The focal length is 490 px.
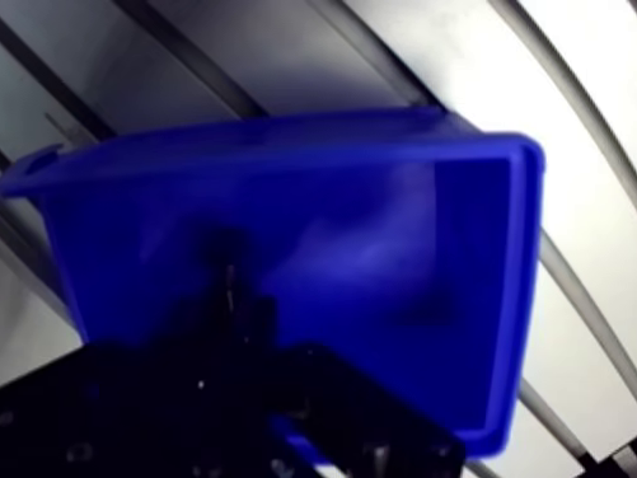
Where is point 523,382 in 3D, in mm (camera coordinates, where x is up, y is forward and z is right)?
(-72, 224, 104)

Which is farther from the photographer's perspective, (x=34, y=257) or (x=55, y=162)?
(x=34, y=257)

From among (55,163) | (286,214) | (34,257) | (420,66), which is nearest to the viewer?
(55,163)

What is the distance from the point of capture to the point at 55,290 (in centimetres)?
21.3

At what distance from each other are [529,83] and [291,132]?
0.097 m

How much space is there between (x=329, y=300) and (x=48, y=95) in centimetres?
15.3

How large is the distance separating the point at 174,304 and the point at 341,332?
0.244 feet

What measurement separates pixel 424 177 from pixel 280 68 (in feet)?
0.224

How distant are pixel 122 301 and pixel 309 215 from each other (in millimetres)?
88

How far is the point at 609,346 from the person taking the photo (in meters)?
0.213

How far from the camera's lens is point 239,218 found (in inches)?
7.66

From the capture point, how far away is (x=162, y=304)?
0.208m

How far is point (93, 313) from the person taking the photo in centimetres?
18.3

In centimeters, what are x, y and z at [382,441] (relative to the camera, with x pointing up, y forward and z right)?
(-4.3, 9.6, 1.3)

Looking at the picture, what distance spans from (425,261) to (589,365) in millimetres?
108

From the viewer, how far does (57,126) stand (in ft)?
0.613

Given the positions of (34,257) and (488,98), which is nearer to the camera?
(488,98)

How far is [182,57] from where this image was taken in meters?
0.178

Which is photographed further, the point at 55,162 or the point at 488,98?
the point at 488,98

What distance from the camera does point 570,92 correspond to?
6.71 inches

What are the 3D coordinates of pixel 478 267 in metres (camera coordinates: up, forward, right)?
(-0.009, 0.147, 0.050)

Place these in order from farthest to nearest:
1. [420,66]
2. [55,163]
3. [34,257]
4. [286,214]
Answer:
[34,257] > [286,214] > [420,66] > [55,163]

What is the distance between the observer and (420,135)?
11.9cm
